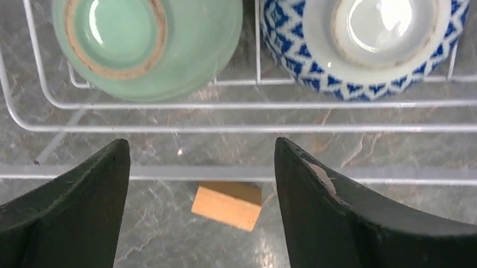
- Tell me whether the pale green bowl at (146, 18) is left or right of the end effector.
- left
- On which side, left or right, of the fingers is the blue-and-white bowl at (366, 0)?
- right
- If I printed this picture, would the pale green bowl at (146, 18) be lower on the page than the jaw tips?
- no
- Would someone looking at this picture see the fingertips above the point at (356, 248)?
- yes
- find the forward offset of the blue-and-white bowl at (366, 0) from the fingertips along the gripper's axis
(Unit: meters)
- 0.062 metres
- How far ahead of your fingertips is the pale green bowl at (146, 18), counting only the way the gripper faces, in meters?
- 0.063 metres
